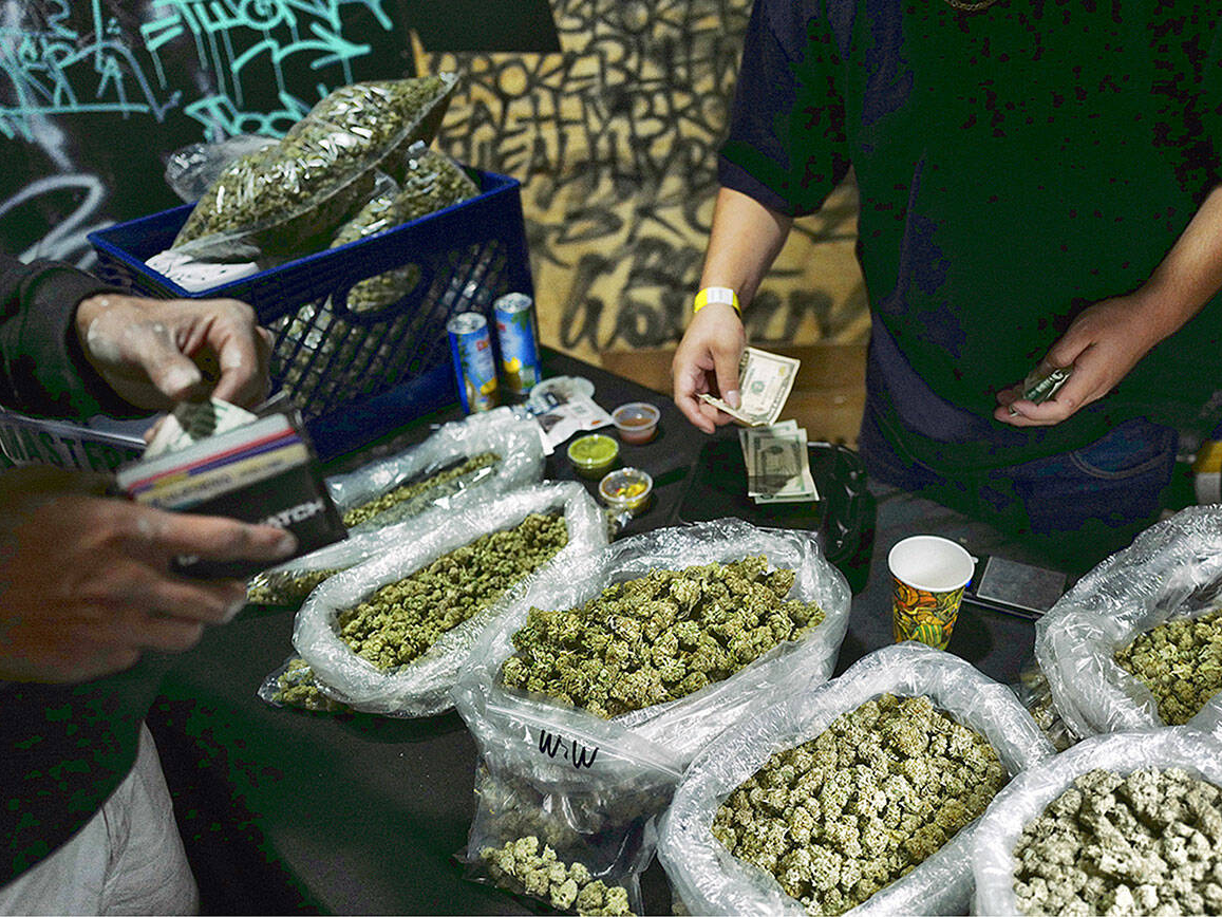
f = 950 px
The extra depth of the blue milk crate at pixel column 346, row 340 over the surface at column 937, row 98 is one hundred sixty-nine millimetres.
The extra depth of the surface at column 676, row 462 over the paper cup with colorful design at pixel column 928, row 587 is three hundred thirty-three millimetres.
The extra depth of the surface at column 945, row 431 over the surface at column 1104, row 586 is three hundred eight millimetres.
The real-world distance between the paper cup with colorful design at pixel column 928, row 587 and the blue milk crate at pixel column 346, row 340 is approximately seven hundred nine millimetres.
